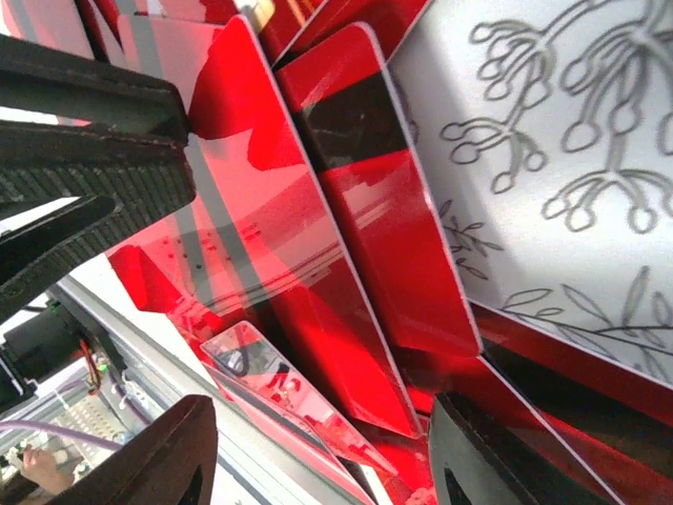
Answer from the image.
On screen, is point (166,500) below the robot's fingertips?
yes

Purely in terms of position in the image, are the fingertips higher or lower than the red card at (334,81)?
lower

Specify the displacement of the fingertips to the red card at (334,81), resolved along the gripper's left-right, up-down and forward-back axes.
right: 0.0 cm, up: 6.6 cm, forward: 0.1 cm

